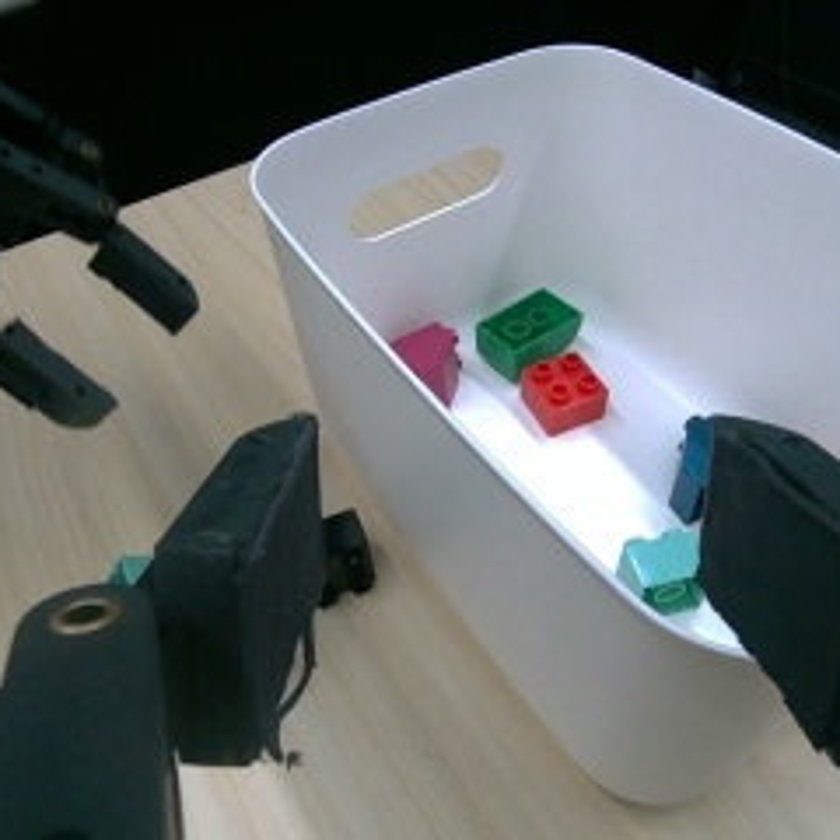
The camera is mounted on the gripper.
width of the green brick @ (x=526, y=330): 3 cm
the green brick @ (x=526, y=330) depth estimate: 39 cm
